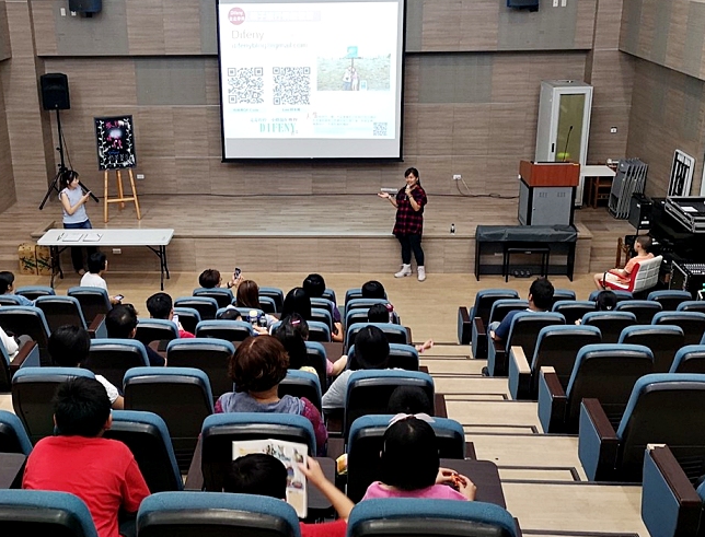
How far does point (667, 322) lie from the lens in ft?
19.7

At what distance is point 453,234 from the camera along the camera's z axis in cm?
1090

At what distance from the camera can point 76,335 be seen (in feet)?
14.5

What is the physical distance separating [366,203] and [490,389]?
646 centimetres

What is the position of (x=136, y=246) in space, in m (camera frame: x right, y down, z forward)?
(-3.03, -0.31, 10.45)

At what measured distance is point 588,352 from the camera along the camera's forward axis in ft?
15.7

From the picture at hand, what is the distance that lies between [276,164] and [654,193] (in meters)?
5.75

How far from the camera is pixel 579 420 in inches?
193

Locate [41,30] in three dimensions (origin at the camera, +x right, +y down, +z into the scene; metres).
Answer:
(-4.91, -3.77, 11.52)

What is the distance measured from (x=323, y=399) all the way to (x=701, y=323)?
323cm

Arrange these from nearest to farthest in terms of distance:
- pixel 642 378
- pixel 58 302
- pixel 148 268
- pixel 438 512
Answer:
pixel 438 512 → pixel 642 378 → pixel 58 302 → pixel 148 268

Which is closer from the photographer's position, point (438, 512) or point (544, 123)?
point (438, 512)

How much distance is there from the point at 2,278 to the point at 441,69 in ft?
25.0

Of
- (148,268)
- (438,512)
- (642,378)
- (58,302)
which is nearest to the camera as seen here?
(438,512)

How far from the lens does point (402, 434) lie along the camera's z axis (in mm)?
2606

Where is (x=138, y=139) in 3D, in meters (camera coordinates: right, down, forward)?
(-3.54, -2.14, 12.27)

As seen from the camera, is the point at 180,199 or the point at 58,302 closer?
the point at 58,302

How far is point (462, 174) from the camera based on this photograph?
41.3ft

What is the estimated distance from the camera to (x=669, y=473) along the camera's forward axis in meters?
3.64

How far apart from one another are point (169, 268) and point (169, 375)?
7.11m

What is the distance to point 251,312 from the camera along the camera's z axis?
20.7 feet

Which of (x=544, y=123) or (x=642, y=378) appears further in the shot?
(x=544, y=123)

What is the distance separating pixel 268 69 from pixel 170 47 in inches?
63.3
